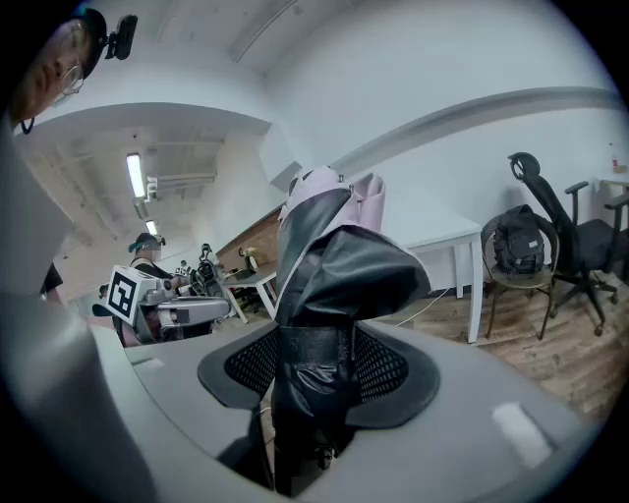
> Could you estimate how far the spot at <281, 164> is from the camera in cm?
127.0 centimetres.
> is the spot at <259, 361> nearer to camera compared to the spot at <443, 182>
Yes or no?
Yes.
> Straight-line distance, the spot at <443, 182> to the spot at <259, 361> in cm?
138.4 centimetres.
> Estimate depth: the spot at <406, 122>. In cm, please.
74.9 centimetres.
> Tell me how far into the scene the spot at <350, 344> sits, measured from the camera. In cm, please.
9.6 centimetres.
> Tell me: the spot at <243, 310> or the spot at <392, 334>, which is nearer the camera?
The spot at <392, 334>.
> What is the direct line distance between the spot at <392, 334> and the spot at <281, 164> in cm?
150.8 centimetres.
